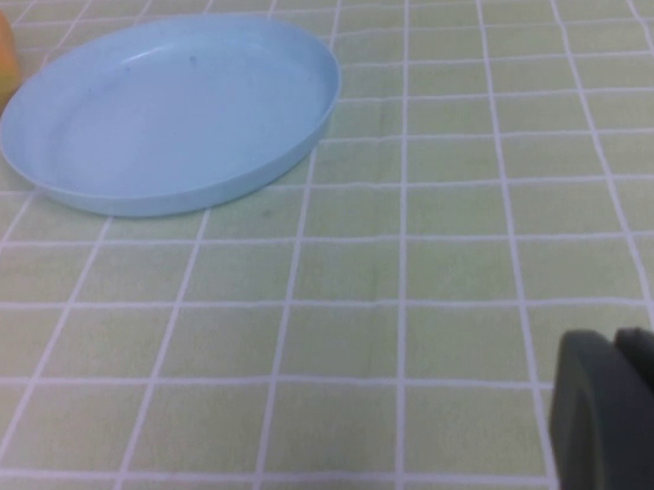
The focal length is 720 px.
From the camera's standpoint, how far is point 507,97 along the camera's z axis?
16.64 inches

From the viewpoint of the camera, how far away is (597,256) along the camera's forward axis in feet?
1.043

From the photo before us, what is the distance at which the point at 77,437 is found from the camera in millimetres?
274

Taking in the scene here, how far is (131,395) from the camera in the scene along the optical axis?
286mm

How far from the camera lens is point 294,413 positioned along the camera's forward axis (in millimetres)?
272

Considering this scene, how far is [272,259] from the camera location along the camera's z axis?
33.8 centimetres

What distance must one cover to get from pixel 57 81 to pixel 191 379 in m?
0.255

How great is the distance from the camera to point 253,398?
27.9 cm

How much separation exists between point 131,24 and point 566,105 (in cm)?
32.7

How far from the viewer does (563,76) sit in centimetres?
43.4

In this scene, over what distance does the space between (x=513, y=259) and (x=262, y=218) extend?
124 millimetres

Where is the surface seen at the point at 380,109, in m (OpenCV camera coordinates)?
(0.032, -0.080, 0.427)

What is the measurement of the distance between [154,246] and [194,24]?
0.688ft

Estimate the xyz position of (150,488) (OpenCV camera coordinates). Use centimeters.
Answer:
(-6.2, 8.5, 25.5)

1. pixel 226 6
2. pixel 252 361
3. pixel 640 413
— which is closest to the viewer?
pixel 640 413

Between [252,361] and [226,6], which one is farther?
[226,6]

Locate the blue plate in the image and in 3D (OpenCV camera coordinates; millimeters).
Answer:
(175, 107), at (-93, -85, 446)

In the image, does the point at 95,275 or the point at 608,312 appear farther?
the point at 95,275
